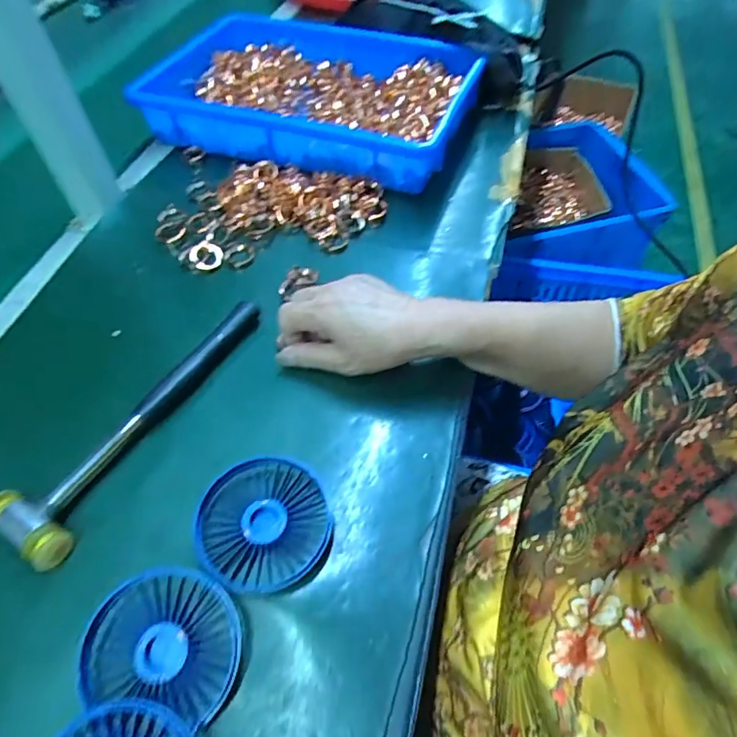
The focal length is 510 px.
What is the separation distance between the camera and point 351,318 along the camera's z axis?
14.24 inches

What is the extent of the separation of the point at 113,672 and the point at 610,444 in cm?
29.9

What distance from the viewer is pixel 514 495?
0.384m

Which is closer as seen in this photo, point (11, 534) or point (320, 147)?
point (11, 534)

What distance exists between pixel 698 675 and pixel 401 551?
0.186 meters

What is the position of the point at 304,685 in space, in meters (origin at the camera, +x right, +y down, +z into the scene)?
(-0.037, 0.180, 0.284)

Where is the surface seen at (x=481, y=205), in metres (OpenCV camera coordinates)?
(0.119, -0.172, 0.539)

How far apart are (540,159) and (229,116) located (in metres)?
1.052

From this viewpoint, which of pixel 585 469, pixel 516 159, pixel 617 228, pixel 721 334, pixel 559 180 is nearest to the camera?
pixel 721 334

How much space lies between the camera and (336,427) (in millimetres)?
386

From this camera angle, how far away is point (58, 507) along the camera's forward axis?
328mm

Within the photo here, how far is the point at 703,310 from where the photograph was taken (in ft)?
0.890

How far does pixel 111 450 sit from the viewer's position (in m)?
0.355

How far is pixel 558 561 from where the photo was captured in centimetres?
25.1

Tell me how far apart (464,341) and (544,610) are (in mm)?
186

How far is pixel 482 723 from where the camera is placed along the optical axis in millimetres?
294

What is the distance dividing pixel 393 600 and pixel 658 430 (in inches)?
7.16

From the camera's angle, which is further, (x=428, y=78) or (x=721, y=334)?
(x=428, y=78)

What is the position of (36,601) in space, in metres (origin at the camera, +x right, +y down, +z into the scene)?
(-0.203, 0.143, 0.306)

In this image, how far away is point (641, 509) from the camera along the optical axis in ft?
0.745

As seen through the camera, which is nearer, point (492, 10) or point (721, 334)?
point (721, 334)

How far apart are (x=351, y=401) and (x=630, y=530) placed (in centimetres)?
22.5

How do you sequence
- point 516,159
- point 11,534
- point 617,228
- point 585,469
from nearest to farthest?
point 585,469 → point 11,534 → point 516,159 → point 617,228
